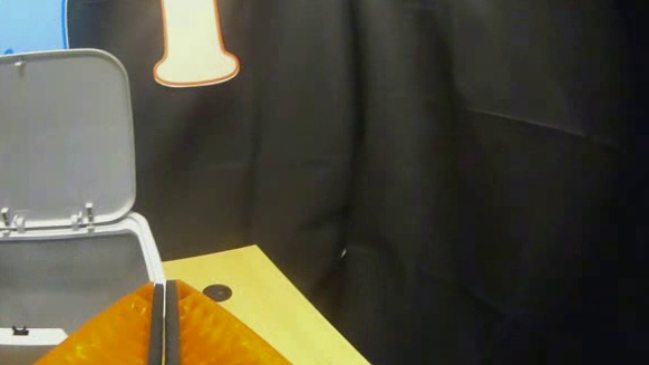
<question>Tell me how far into the scene the worktop located at (x=282, y=328) sits, measured from the camera.
Options: 33.4cm | 58.8cm</question>
<answer>58.8cm</answer>
<question>Check: the spot at pixel (x=452, y=130) nearer than 100cm to camera?
Options: No | Yes</question>
<answer>Yes</answer>
<question>Tell me how far into the scene the spot at pixel (x=389, y=159) sits, measured from the camera.
Options: 45.8cm | 81.9cm</question>
<answer>81.9cm</answer>
<question>Between the spot at pixel (x=400, y=315) and the spot at pixel (x=75, y=185), which is further from where the shot was taken?
Options: the spot at pixel (x=75, y=185) | the spot at pixel (x=400, y=315)</question>
<answer>the spot at pixel (x=400, y=315)</answer>
<question>how far apart the worktop located at (x=282, y=328) and the spot at pixel (x=400, y=315)
Options: 19.0cm | 41.3cm</question>
<answer>41.3cm</answer>
<question>How far is the spot at pixel (x=203, y=150) from where the picture was taken?
Options: 66.2cm | 31.3cm</question>
<answer>66.2cm</answer>
<question>The spot at pixel (x=57, y=166) further away than the spot at pixel (x=339, y=327)?
Options: Yes | No</question>
<answer>No</answer>
